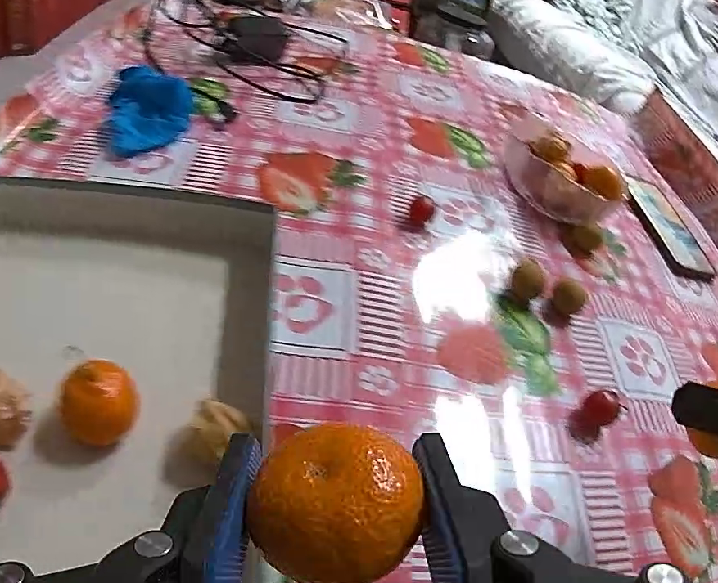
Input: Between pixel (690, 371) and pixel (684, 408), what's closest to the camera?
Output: Pixel (684, 408).
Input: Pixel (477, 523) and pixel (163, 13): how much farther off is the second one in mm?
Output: 466 mm.
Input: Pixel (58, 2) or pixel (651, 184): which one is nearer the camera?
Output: Pixel (651, 184).
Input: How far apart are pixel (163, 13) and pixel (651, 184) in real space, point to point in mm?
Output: 653 mm.
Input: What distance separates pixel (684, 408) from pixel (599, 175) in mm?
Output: 271 mm.
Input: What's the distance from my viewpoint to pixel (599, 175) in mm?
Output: 393 mm.
